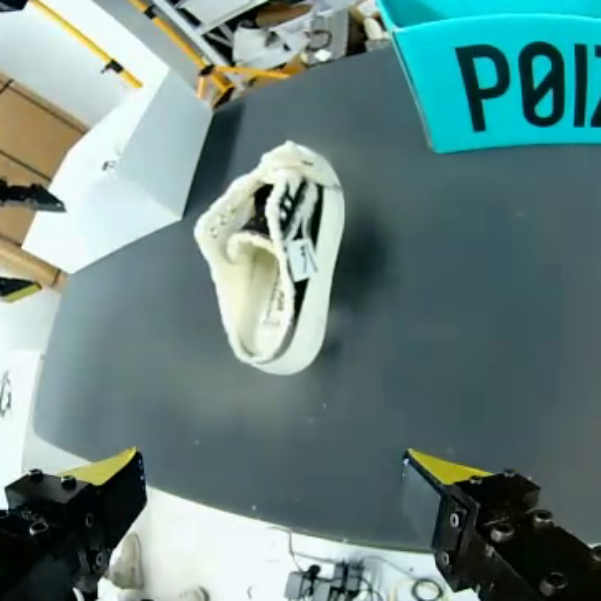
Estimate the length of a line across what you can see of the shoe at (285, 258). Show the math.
Actual size ≈ 12.3 cm
Opposite edges: (198, 243), (333, 267)
Size in the image = √((333 - 198)² + (267 - 243)²) = 137 px
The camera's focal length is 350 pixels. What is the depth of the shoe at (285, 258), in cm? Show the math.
Depth = focal length × actual size / size in the image = 350 × 12.3 / 137 = 31.4 cm
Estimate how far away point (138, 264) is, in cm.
53.6
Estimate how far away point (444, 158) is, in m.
0.306
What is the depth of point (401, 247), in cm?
30.5
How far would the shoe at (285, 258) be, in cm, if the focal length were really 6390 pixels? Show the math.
Depth = focal length × actual size / size in the image = 6390 × 12.3 / 137 = 573.7 cm
